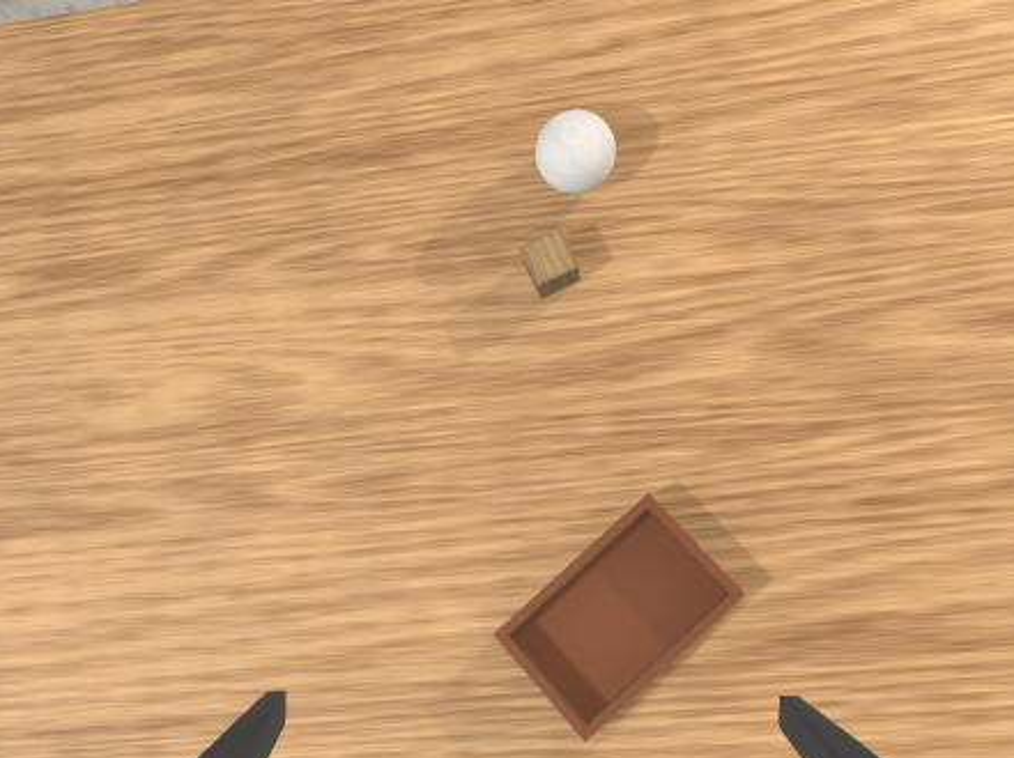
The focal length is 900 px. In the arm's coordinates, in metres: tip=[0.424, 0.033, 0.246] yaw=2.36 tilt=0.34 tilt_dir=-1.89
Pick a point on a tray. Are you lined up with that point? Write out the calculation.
Tray: pixel (617, 616)
Going straight down, the gripper lands at: (592, 639)
Offset right in the picture ≈ 0.013 m
Offset up in the picture ≈ 0.011 m
Picture right, in the arm's axes = (cos(yaw), sin(yaw)) = (cos(2.36), sin(2.36)) = (-0.710, 0.704)
Picture up, in the arm's axes = (-sin(yaw), cos(yaw)) = (-0.704, -0.710)
Move = offset right × picture right + offset up × picture up = 0.013 × (-0.710, 0.704) + 0.011 × (-0.704, -0.710) = (-0.017, 0.001) m
New position = tip + move = (0.424, 0.033) + (-0.017, 0.001) = (0.407, 0.034) m
Length of the move = √((-0.017)² + 0.001²) = 0.017 m
Lined up (within 0.02 m)? 0.017 < 0.02, so yes
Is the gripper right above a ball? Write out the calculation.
Ball: pixel (575, 152)
Going straight down, the gripper lands at: (592, 639)
Offset right in the picture ≈ -0.004 m
Offset up in the picture ≈ 0.244 m
Picture right, in the arm's axes = (cos(yaw), sin(yaw)) = (cos(2.36), sin(2.36)) = (-0.710, 0.704)
Picture up, in the arm's axes = (-sin(yaw), cos(yaw)) = (-0.704, -0.710)
Move = offset right × picture right + offset up × picture up = -0.004 × (-0.710, 0.704) + 0.244 × (-0.704, -0.710) = (-0.169, -0.176) m
New position = tip + move = (0.424, 0.033) + (-0.169, -0.176) = (0.255, -0.143) m
Length of the move = √((-0.169)² + (-0.176)²) = 0.244 m
Lined up (within 0.02 m)? 0.244 ≥ 0.02, so no
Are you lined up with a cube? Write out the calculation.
Cube: pixel (550, 263)
Going straight down, the gripper lands at: (592, 639)
Offset right in the picture ≈ -0.018 m
Offset up in the picture ≈ 0.192 m
Picture right, in the arm's axes = (cos(yaw), sin(yaw)) = (cos(2.36), sin(2.36)) = (-0.710, 0.704)
Picture up, in the arm's axes = (-sin(yaw), cos(yaw)) = (-0.704, -0.710)
Move = offset right × picture right + offset up × picture up = -0.018 × (-0.710, 0.704) + 0.192 × (-0.704, -0.710) = (-0.122, -0.149) m
New position = tip + move = (0.424, 0.033) + (-0.122, -0.149) = (0.302, -0.116) m
Length of the move = √((-0.122)² + (-0.149)²) = 0.193 m
Lined up (within 0.02 m)? 0.193 ≥ 0.02, so no
